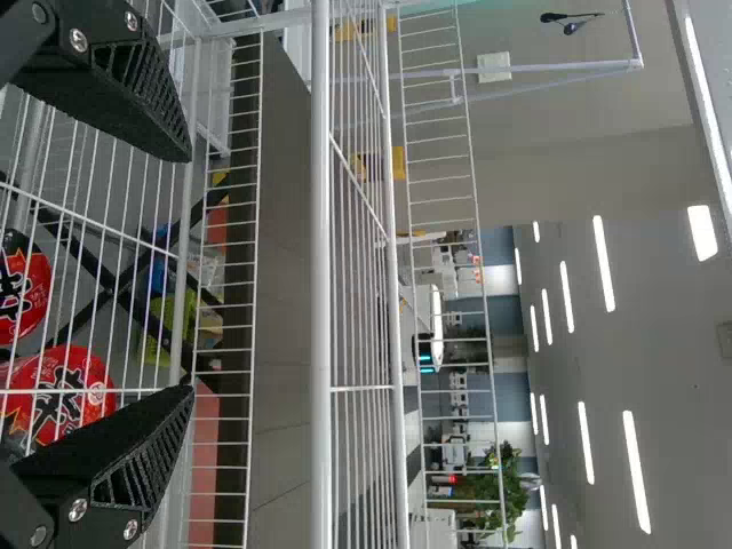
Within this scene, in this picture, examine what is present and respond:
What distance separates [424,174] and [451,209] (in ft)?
1.290

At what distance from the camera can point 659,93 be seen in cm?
150.3

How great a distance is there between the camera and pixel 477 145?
63.72 inches

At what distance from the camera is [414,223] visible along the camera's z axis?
220.8cm

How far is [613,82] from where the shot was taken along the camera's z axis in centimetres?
155.2

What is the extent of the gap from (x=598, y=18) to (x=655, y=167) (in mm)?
597

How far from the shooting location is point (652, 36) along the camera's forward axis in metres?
1.563

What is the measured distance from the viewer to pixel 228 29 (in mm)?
648

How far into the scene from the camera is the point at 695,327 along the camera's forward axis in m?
3.209

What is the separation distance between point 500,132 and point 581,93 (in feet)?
1.005

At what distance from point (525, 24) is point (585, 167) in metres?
0.591

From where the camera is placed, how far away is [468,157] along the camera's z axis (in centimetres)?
163.2

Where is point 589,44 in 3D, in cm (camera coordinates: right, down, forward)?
(78.8, -82.4, 161.1)

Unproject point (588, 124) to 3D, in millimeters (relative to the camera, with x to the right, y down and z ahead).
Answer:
(744, -508, 1534)

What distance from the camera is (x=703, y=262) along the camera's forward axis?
302.8 cm

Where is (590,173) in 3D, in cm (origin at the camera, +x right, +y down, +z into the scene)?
(86.2, -38.8, 176.1)

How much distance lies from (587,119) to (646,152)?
282mm

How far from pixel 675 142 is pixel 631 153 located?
0.134m
